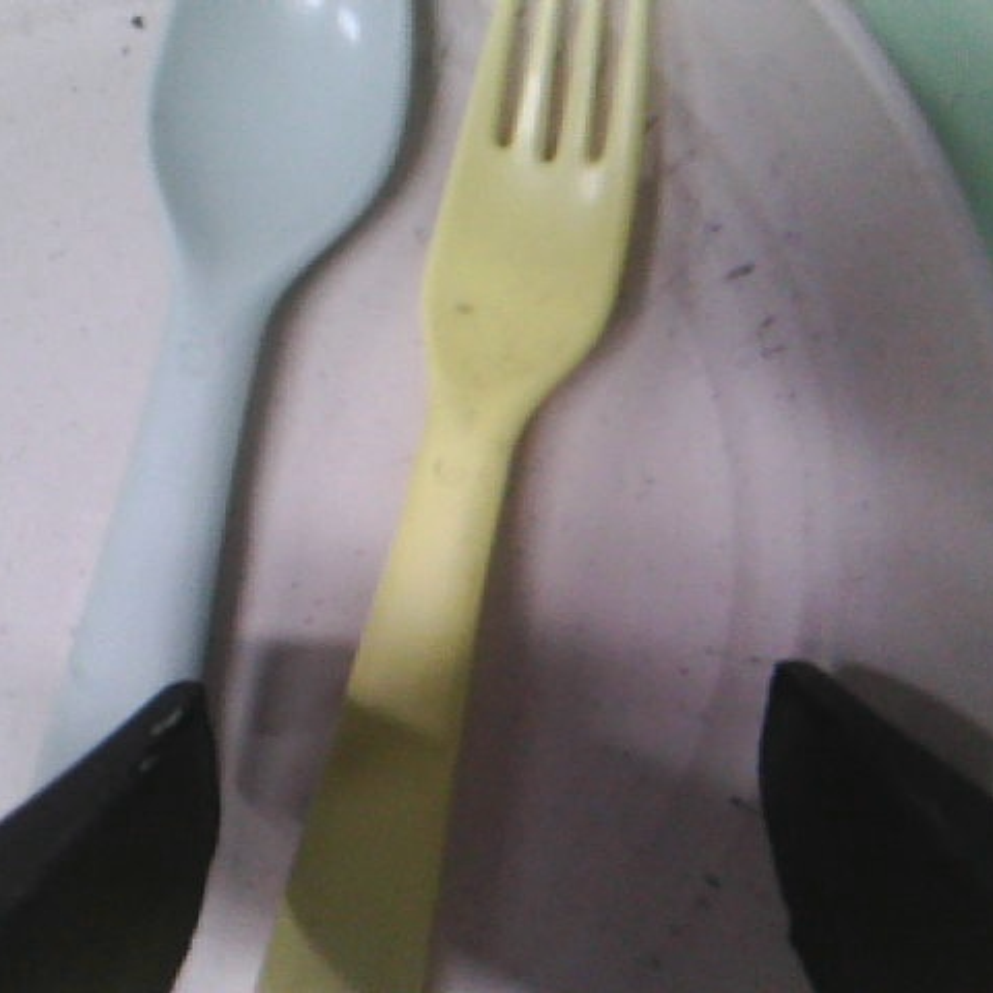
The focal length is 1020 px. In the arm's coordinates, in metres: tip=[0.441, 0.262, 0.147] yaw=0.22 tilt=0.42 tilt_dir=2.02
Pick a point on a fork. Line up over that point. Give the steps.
Fork: pixel (528, 247)
Going straight down, the gripper lands at: (522, 723)
Error right in the image ≈ 0.003 m
Error up in the image ≈ 0.060 m
Image right, in the arm's axes = (cos(yaw), sin(yaw)) = (cos(0.22), sin(0.22)) = (0.976, 0.218)
Image up, in the arm's axes = (-sin(yaw), cos(yaw)) = (-0.218, 0.976)
Move = error right * image right + error up * image up = 0.003 * (0.976, 0.218) + 0.060 * (-0.218, 0.976) = (-0.010, 0.059) m
Goal = tip + move = (0.441, 0.262) + (-0.010, 0.059) = (0.431, 0.321) m
Length of the move = sqrt((-0.010)^2 + 0.059^2) = 0.060 m
Lined up to begin with (within 0.02 m)? 0.060 >= 0.02, so no
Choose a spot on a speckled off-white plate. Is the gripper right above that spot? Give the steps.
Speckled off-white plate: pixel (783, 466)
Going straight down, the gripper lands at: (522, 723)
Error right in the image ≈ 0.034 m
Error up in the image ≈ 0.032 m
Image right, in the arm's axes = (cos(yaw), sin(yaw)) = (cos(0.22), sin(0.22)) = (0.976, 0.218)
Image up, in the arm's axes = (-sin(yaw), cos(yaw)) = (-0.218, 0.976)
Move = error right * image right + error up * image up = 0.034 * (0.976, 0.218) + 0.032 * (-0.218, 0.976) = (0.026, 0.039) m
Goal = tip + move = (0.441, 0.262) + (0.026, 0.039) = (0.467, 0.301) m
Length of the move = sqrt(0.026^2 + 0.039^2) = 0.047 m
Lined up (within 0.02 m)? 0.047 >= 0.02, so no
